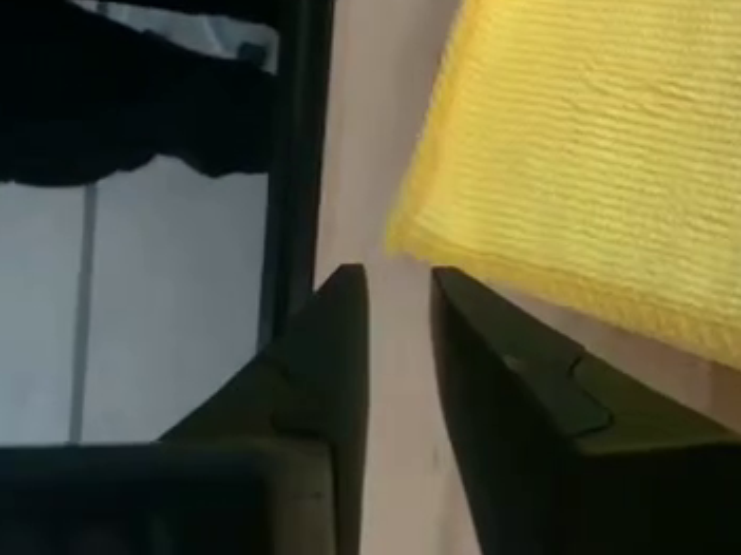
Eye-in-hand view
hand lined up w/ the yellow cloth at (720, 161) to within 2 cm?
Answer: no
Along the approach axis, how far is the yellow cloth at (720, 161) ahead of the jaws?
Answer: approx. 0.015 m
